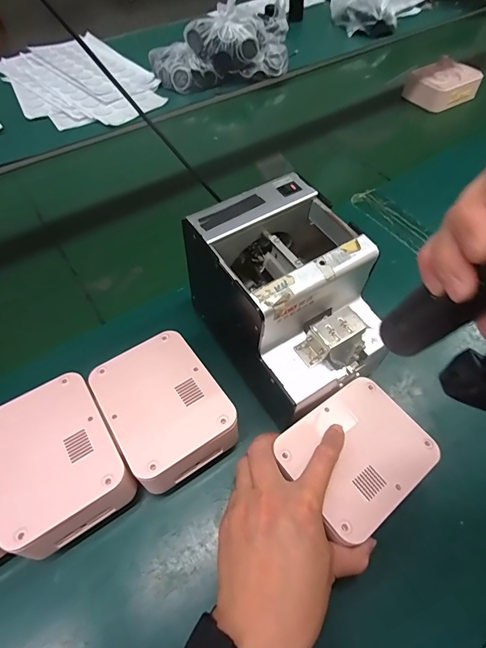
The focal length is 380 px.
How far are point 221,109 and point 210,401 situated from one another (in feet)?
2.423

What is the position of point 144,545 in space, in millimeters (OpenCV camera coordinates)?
(-87, 194, 335)

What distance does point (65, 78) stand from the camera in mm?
800

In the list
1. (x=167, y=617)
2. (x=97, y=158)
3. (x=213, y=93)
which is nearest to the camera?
(x=167, y=617)

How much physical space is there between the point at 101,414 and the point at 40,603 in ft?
0.496

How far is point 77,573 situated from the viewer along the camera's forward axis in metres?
0.320

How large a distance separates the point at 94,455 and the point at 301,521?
0.172m

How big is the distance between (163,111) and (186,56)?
0.127 metres

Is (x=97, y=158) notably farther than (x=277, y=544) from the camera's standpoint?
Yes

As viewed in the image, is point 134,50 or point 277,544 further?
point 134,50

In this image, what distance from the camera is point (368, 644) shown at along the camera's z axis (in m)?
0.319

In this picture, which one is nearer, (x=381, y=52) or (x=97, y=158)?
(x=97, y=158)

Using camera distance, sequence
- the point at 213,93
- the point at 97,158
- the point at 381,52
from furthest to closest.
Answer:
1. the point at 381,52
2. the point at 213,93
3. the point at 97,158

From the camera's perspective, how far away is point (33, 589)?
31.1 centimetres

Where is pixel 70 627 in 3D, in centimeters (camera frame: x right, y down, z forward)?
(-13.5, 23.8, 30.0)

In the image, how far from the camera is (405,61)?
1.075 m

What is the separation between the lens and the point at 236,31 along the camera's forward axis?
0.755 meters

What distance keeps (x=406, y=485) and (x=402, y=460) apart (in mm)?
21

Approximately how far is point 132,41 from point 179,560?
41.33 inches

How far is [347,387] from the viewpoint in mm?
363

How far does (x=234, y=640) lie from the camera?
226 mm

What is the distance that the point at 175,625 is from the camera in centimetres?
30.1

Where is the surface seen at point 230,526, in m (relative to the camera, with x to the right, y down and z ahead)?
(-0.009, 0.145, 0.275)
